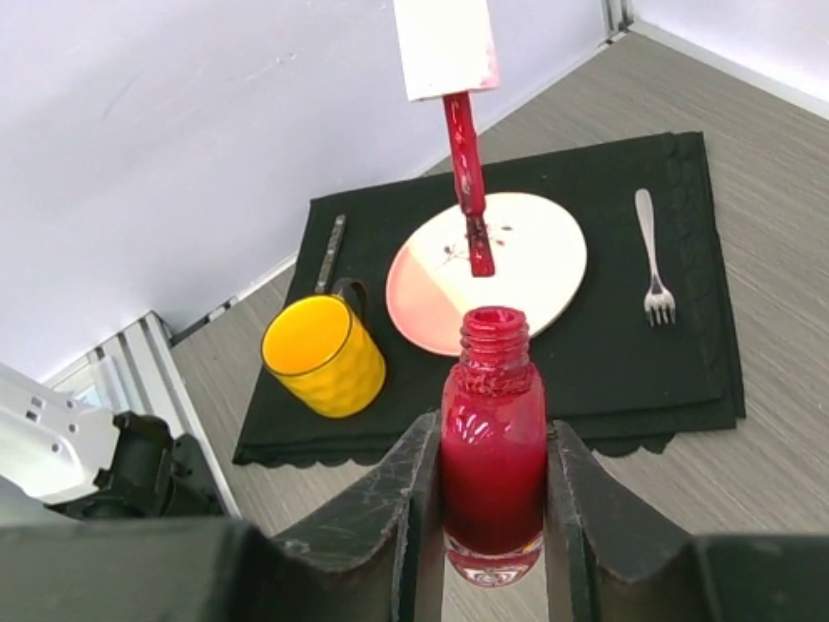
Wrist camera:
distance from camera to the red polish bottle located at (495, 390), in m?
0.116 meters
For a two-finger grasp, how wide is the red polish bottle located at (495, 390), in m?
0.019 meters
